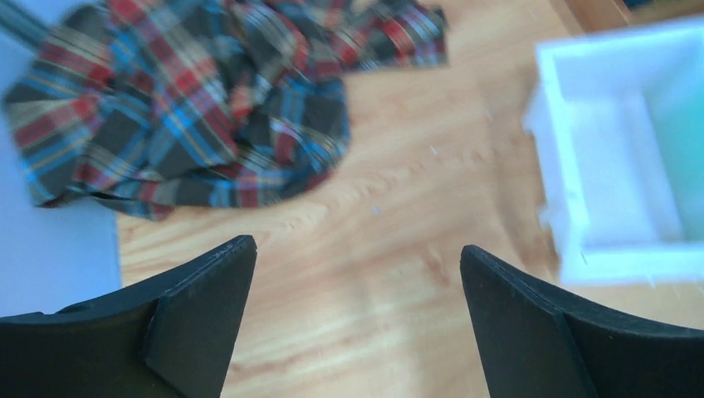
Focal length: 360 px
Would turning the camera left reduce the error in centring the white bin at (622, 220)? Answer: no
If this photo were rotated 90 degrees clockwise, would the plaid cloth at (177, 108) end up nearer the top or bottom? Answer: top
Suppose two grippers wait at opposite side edges of the image. Which one, right or left, has the longer reach to the white bin at (622, 220)? Answer: left
